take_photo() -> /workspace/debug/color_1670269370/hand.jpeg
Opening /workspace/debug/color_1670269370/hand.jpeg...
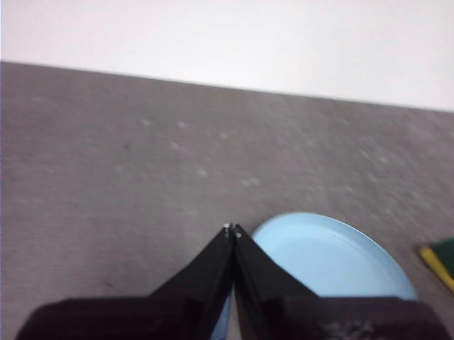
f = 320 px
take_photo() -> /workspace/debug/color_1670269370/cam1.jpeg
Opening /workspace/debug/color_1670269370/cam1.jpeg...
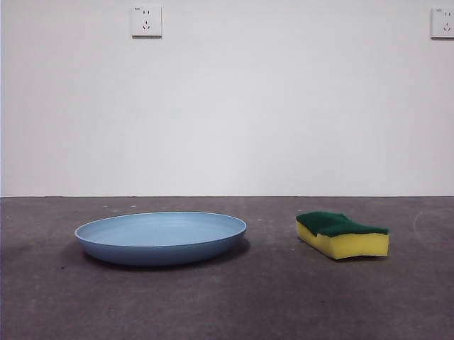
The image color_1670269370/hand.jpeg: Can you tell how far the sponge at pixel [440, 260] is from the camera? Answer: ~0.445 m.
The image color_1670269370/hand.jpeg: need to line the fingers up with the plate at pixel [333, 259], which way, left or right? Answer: Right.
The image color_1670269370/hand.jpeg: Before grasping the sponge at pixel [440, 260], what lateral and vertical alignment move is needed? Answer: Right by 0.286 m, then down by 0.200 m.
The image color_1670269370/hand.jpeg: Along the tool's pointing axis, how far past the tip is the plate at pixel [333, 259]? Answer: ~0.240 m.
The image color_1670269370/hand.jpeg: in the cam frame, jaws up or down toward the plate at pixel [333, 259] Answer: Down.
